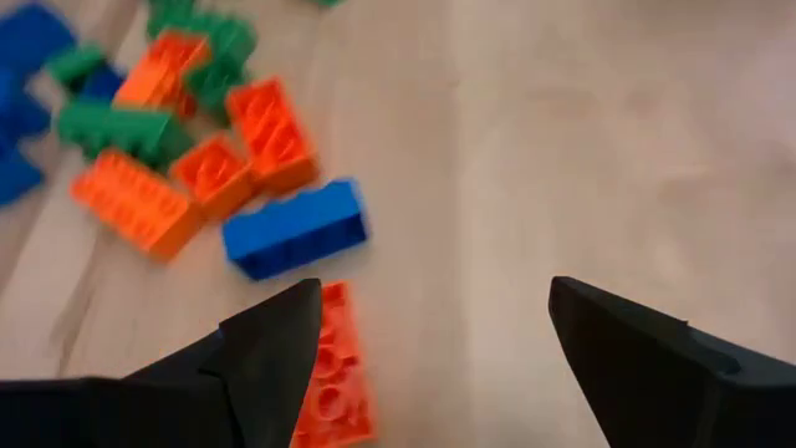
Which vertical way does the arm shift, in its camera's picture, to aim straight at the orange block seen at (332, 372)? -> down
what depth is the blue block seen at (296, 229) at
(Unit: metres) Roughly is fine. Leave out the unit. -> 0.19
How far to the side of the end effector does the blue block seen at (296, 229) lie? (Unit: metres) Roughly is fine. Leave out the unit. Count right as positive. -> -0.06
What's the lateral misalignment of the orange block seen at (332, 372) relative to the jaws? (Unit: metres) Roughly is fine. Leave out the unit. Count right as positive. -> -0.04
How far should the end effector advance along its axis to be level with the orange block seen at (332, 372)? (Unit: metres) Roughly is fine. Leave out the unit. -> 0.04
